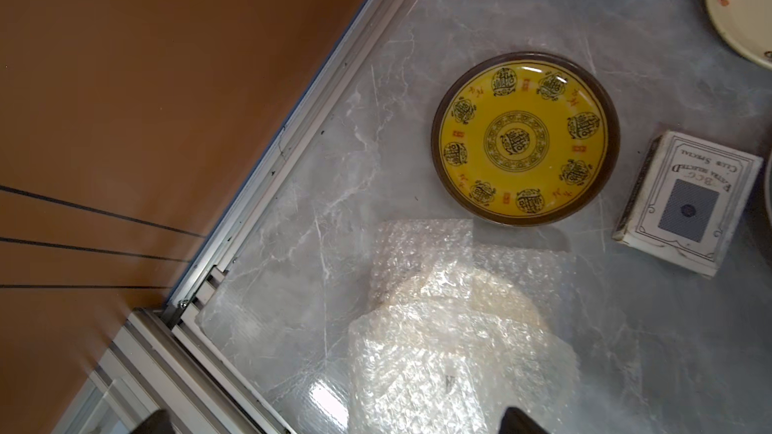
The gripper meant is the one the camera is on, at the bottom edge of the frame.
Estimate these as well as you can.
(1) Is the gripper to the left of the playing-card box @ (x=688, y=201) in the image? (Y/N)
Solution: Y
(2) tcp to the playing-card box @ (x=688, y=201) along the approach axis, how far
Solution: around 17.9 centimetres
